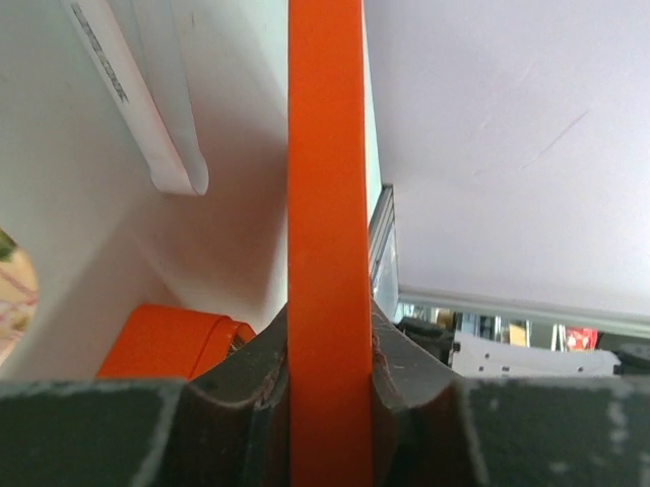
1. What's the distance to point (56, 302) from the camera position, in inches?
7.4
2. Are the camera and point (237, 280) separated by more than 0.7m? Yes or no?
No
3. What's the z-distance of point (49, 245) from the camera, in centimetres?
18.2
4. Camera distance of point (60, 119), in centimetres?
18.1
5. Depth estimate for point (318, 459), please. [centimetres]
8.3
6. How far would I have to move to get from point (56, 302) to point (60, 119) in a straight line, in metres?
0.077
